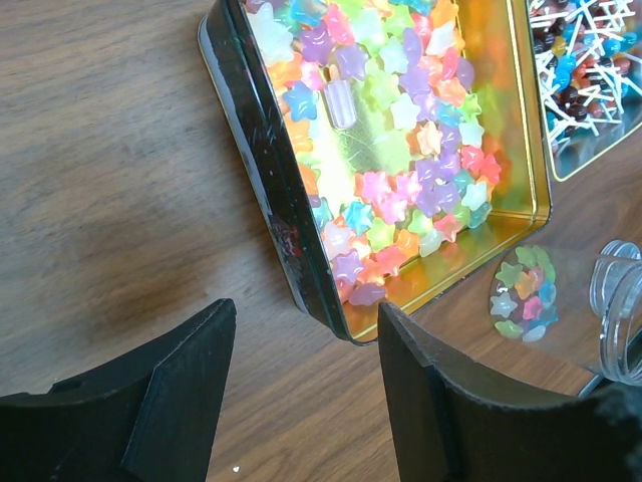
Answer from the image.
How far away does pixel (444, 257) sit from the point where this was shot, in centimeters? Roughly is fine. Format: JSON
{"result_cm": 25}
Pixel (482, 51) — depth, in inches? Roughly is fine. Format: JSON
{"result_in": 10}
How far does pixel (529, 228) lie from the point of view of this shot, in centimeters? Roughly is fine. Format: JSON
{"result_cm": 26}
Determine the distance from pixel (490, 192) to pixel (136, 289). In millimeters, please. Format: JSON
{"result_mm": 235}
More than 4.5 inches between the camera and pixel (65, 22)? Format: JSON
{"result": true}
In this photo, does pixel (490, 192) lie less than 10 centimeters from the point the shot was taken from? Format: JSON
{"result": false}
